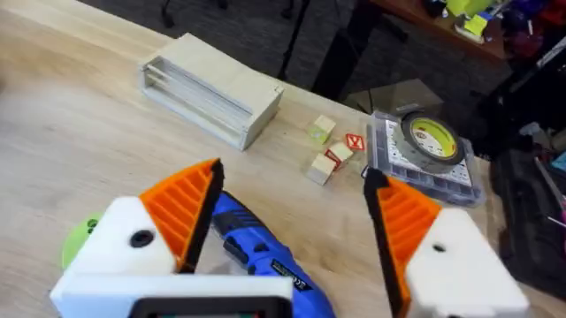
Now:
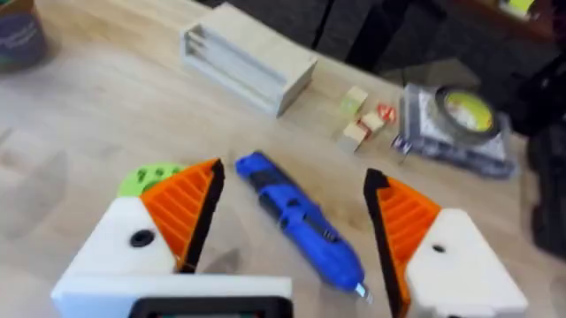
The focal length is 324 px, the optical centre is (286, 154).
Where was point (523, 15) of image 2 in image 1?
[478, 38]
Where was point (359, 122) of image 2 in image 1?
[328, 152]
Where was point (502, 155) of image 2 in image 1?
[468, 181]
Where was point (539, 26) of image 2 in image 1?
[492, 48]
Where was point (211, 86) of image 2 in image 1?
[173, 120]
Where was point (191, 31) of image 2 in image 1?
[150, 63]
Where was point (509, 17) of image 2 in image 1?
[465, 39]
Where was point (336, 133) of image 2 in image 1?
[305, 166]
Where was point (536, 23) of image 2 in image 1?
[489, 45]
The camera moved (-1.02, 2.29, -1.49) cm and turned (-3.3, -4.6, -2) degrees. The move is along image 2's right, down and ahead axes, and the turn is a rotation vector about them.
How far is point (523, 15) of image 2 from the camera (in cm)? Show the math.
Match in image 1: (478, 38)
Lens distortion: small
With the camera's turn undone = (478, 38) rotated by (3.3, 4.6, 2) degrees = (525, 17)
Disparity in x = 525 - 523 = 2 px, too small to triangulate
Estimated depth: about 113.8 cm
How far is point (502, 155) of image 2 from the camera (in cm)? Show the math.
Match in image 1: (468, 181)
Lens distortion: small
With the camera's turn undone = (468, 181) rotated by (3.3, 4.6, 2) degrees = (502, 170)
Disparity in y = 170 - 155 = 15 px
Pixels from centre = 170 - 154 = 16 px
Depth = (focal length * move down - pixels from centre * move ahead) / disparity = (324 * 2.29 - 16 * (-1.49)) / 15 = (741.96 - (-23.84)) / 15 = 765.8 / 15 = 51.1 cm
